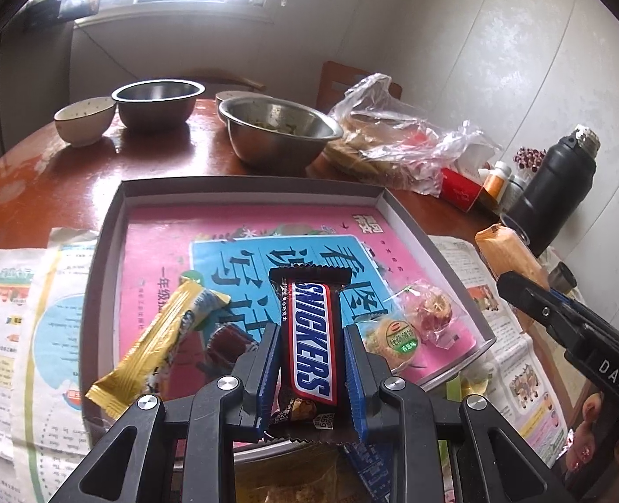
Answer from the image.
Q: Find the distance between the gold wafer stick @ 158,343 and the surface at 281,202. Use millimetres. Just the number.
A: 201
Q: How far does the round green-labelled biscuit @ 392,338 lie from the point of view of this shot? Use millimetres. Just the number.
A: 175
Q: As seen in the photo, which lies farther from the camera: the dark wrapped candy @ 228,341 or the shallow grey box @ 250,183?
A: shallow grey box
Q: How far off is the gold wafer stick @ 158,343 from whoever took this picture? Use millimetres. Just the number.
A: 115
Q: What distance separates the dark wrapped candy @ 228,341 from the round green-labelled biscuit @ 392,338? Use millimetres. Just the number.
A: 109
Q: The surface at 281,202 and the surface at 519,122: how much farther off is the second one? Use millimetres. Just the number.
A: 346
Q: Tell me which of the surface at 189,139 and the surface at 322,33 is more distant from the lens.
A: surface at 322,33
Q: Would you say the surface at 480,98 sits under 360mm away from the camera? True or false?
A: false
